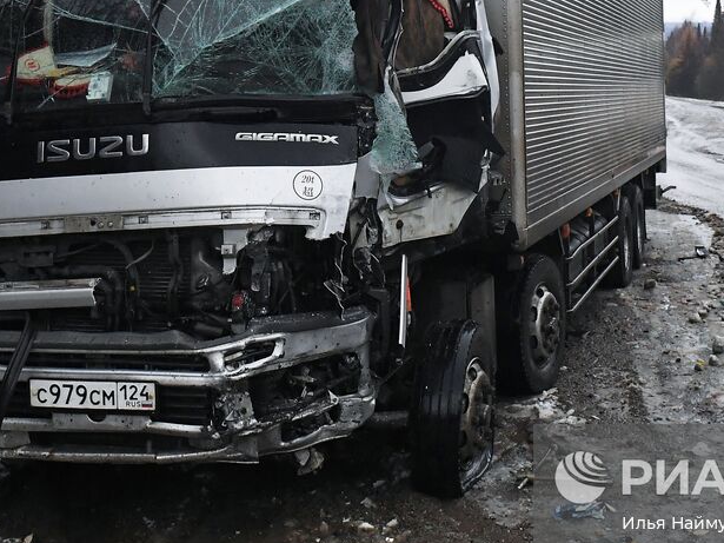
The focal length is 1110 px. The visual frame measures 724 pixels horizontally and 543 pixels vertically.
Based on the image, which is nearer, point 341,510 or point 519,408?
point 341,510

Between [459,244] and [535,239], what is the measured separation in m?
0.76

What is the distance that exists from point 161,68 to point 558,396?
3534 mm

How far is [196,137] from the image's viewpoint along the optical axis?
4272mm

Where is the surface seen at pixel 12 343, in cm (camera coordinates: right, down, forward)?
(-130, 26, 446)

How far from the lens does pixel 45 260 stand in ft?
14.8

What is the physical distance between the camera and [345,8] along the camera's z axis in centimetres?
454

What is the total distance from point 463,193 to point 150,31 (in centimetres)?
167

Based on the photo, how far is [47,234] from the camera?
14.5 feet

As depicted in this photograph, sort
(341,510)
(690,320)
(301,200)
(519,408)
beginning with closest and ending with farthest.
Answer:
(301,200) → (341,510) → (519,408) → (690,320)

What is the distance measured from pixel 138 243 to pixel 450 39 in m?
1.82

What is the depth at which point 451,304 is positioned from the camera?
5.81m

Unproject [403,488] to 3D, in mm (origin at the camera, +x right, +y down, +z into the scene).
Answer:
(209, 1041, 5459)

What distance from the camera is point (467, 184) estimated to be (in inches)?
211

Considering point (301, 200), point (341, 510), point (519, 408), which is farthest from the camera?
point (519, 408)

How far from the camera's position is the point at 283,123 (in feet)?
14.3

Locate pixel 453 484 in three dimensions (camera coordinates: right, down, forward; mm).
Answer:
(434, 988, 5226)

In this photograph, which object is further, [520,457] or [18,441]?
[520,457]

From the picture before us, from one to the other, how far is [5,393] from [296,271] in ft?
3.75

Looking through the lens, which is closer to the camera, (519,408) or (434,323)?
(434,323)

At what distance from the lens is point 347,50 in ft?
14.8

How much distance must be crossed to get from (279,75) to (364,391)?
1327mm

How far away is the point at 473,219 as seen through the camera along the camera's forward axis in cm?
553
